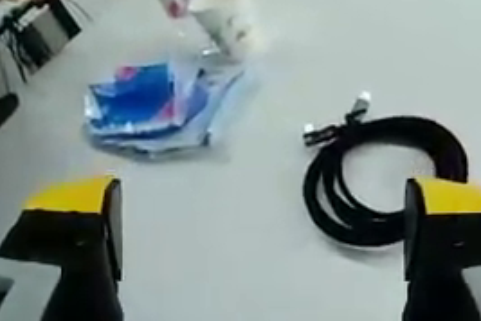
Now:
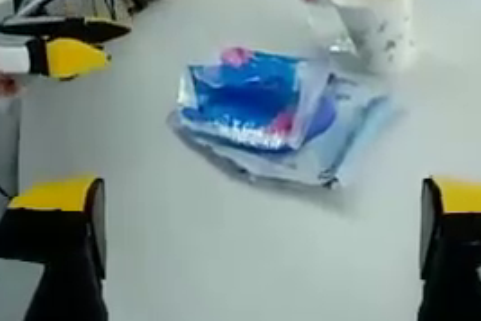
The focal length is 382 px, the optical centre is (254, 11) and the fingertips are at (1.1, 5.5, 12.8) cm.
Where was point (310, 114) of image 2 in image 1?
[186, 98]
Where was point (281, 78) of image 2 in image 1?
[162, 78]
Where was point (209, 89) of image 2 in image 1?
[108, 99]
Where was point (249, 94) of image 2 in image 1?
[138, 95]
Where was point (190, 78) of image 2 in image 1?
[92, 95]
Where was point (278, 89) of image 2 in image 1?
[159, 85]
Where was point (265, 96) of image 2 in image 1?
[150, 93]
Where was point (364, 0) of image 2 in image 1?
[213, 3]
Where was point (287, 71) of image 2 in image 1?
[164, 72]
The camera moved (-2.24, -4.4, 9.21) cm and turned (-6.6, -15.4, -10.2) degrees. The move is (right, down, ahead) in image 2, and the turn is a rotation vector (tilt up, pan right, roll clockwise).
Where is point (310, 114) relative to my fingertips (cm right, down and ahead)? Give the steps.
Same point in image 1: (186, 98)
Lens distortion: small
Without the rotation = (186, 98) rotated by (6.6, 15.4, 10.2) degrees = (279, 48)
Disparity in y = 48 − 114 = -66 px
Pixels from centre = 48 − 11 = 37 px
Depth = (focal length × move down − pixels from centre × move ahead) / disparity = (382 × (-4.4) − 37 × 9.21) / (-66) = (-1680.8 − 340.77) / (-66) = -2021.57 / (-66) = 30.6 cm
Right of the camera ≈ 4.6 cm
Down from the camera ≈ 8.6 cm
Offset = (right, down, depth) − fingertips = (4.6, 8.6, 30.6) − (1.1, 5.5, 12.8) = (3.5, 3.1, 17.8) cm
Between the fingers? no
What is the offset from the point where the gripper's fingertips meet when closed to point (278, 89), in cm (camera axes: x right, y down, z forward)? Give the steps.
Same point in image 1: (159, 85)
Lens distortion: small
Without the rotation = (159, 85) rotated by (6.6, 15.4, 10.2) degrees = (257, 30)
Disparity in y = 30 − 89 = -59 px
Pixels from centre = 30 − 11 = 19 px
Depth = (focal length × move down − pixels from centre × move ahead) / disparity = (382 × (-4.4) − 19 × 9.21) / (-59) = (-1680.8 − 174.99) / (-59) = -1855.79 / (-59) = 31.5 cm
Right of the camera ≈ 2.0 cm
Down from the camera ≈ 6.6 cm
Offset = (right, down, depth) − fingertips = (2.0, 6.6, 31.5) − (1.1, 5.5, 12.8) = (0.9, 1.1, 18.7) cm
Between the fingers? no
